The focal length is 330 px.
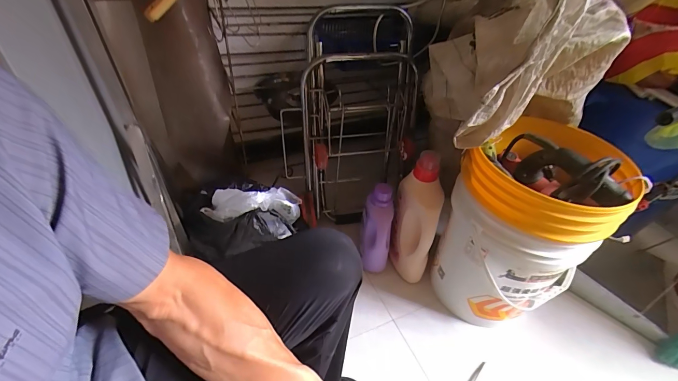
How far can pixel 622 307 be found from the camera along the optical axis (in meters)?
0.870

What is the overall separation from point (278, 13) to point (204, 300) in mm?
832

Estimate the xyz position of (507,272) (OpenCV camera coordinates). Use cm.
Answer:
(35.5, 17.4, 69.1)

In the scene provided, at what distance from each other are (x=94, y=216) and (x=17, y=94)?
88mm

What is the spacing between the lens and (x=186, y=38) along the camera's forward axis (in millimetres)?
789

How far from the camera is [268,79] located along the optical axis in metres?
0.991

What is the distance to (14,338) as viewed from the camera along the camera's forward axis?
19.2cm

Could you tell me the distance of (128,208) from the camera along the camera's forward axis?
264mm

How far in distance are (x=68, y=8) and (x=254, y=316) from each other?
0.578 meters

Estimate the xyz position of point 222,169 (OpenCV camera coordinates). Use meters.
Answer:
(-0.343, -0.062, 0.963)

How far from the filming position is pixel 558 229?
568 mm

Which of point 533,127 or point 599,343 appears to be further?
point 599,343

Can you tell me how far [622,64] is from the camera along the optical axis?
763 millimetres

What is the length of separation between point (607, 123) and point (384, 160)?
0.631m

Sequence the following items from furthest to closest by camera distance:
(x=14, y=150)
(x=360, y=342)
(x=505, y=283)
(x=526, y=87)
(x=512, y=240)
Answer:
(x=360, y=342) → (x=505, y=283) → (x=512, y=240) → (x=526, y=87) → (x=14, y=150)

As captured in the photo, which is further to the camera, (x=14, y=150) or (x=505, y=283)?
(x=505, y=283)

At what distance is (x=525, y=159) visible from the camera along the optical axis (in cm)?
69.6

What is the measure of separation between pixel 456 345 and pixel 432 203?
36.0 cm

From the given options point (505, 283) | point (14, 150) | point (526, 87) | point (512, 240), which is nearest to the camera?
point (14, 150)

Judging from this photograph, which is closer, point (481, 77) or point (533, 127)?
point (481, 77)

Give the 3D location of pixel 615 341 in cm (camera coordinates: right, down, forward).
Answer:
(70.8, 38.8, 83.8)

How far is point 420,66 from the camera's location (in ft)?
3.372

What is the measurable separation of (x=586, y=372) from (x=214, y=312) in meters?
0.892
